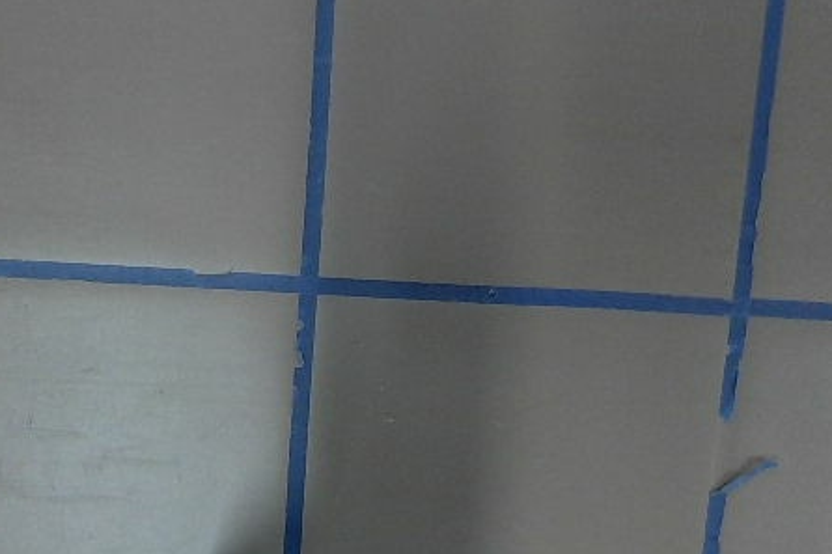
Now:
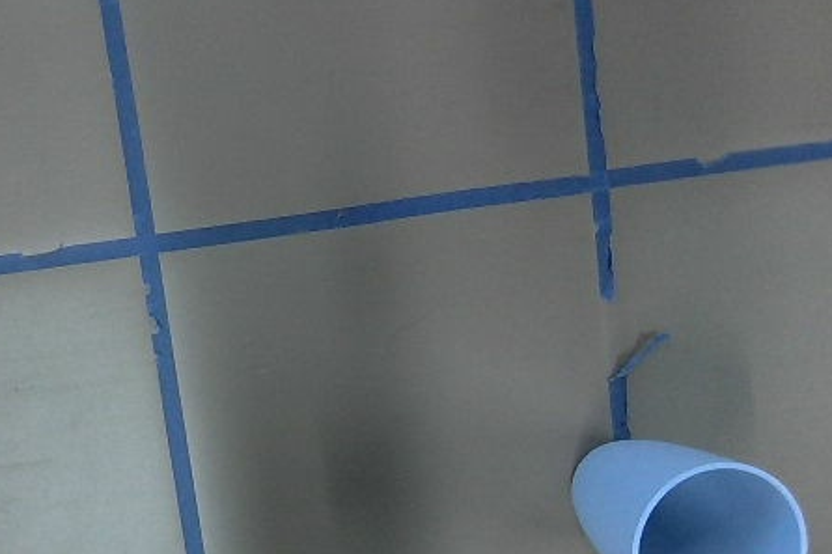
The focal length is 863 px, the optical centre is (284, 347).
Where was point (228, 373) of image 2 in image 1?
[357, 416]
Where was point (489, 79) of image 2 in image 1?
[657, 193]
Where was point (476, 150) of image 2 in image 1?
[631, 256]
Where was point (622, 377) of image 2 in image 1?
[723, 494]
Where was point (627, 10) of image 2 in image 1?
[800, 154]
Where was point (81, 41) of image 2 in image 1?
[288, 89]
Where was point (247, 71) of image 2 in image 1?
[433, 144]
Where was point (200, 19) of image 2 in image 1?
[401, 89]
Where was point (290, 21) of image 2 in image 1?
[483, 105]
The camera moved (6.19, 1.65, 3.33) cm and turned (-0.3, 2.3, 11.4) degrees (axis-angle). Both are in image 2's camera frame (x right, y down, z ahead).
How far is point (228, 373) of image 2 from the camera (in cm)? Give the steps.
Same point in image 1: (357, 416)
Lens distortion: small
Without the rotation = (357, 416) rotated by (0.3, -2.3, -11.4) degrees = (334, 399)
Shift in x = 334 - 228 = 106 px
Pixels from centre = 334 - 284 = 50 px
Depth = (focal length · move right - pixels from centre · move ahead) / shift = (863 · 6.19 - 50 · 3.33) / 106 = (5341.97 - 166.5) / 106 = 5175.47 / 106 = 48.8 cm
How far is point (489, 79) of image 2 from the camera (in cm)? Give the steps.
Same point in image 1: (657, 193)
Lens distortion: small
Without the rotation = (657, 193) rotated by (0.3, -2.3, -11.4) degrees = (580, 124)
Shift in x = 580 - 489 = 91 px
Pixels from centre = 580 - 284 = 296 px
Depth = (focal length · move right - pixels from centre · move ahead) / shift = (863 · 6.19 - 296 · 3.33) / 91 = (5341.97 - 985.68) / 91 = 4356.29 / 91 = 47.9 cm
